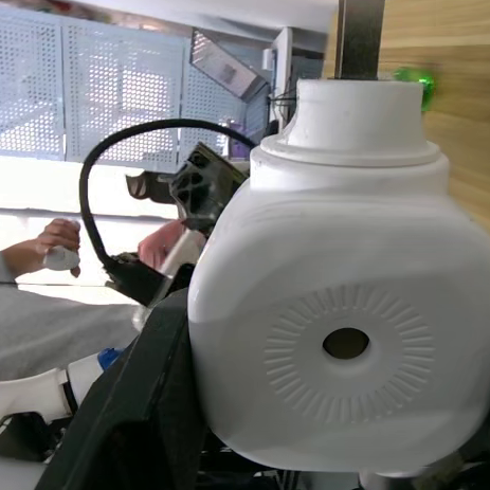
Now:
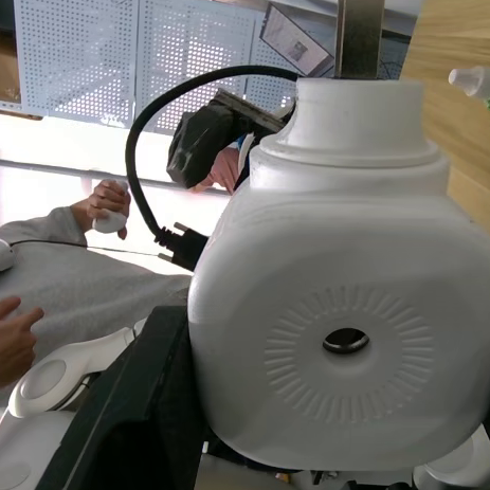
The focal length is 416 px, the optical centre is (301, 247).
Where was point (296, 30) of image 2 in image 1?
[225, 54]
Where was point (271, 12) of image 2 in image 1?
[198, 37]
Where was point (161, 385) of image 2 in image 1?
on the gripper
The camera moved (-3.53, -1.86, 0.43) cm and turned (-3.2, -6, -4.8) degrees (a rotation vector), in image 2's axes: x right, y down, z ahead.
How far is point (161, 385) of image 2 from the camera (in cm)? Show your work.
Same point in image 1: it moves with the camera, so can't triangulate
Estimated depth ≈ 6.2 cm
